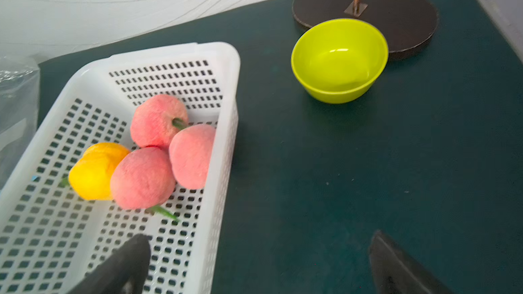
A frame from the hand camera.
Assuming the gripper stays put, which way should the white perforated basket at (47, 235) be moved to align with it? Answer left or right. Right.
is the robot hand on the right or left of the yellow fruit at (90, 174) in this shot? Right.
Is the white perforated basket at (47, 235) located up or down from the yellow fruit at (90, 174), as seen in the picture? Down.
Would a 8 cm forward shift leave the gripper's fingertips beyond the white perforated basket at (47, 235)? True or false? False.
